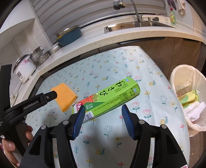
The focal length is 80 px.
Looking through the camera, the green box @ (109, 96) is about 16.4cm away.
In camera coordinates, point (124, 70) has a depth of 23.8cm.
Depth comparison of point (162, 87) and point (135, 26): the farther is point (135, 26).
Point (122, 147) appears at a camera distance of 11.1cm.
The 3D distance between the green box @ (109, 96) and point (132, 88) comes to 5.1cm.
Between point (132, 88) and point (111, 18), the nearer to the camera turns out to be point (132, 88).
